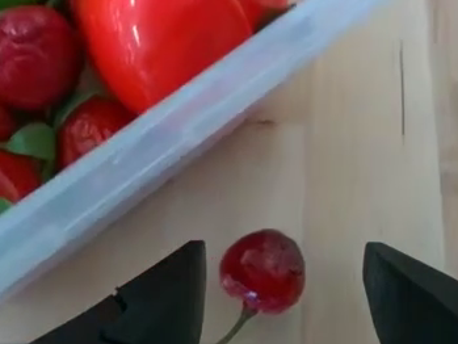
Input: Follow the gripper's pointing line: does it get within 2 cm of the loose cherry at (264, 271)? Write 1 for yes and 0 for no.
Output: 1
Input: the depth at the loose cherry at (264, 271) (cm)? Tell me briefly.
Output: Roughly 11.4 cm.
